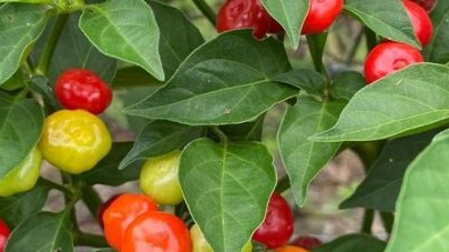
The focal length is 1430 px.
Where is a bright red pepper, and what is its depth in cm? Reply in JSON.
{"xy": [156, 245], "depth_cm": 39.7}
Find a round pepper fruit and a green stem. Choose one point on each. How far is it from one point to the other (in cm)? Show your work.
Round pepper fruit: at (74, 140), depth ~ 42.7 cm
Green stem: at (51, 44), depth ~ 44.8 cm
Offset in the image plane ~ 3.2 cm
Depth offset = 44.8 - 42.7 = 2.1 cm
Total distance = sqrt(offset in the image plane**2 + depth offset**2) = sqrt(3.2**2 + 2.1**2) = 3.8 cm
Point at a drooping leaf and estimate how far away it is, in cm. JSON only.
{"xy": [407, 103], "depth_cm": 36.9}
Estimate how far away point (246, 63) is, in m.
0.420
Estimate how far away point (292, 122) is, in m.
0.399
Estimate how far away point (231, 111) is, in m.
0.410
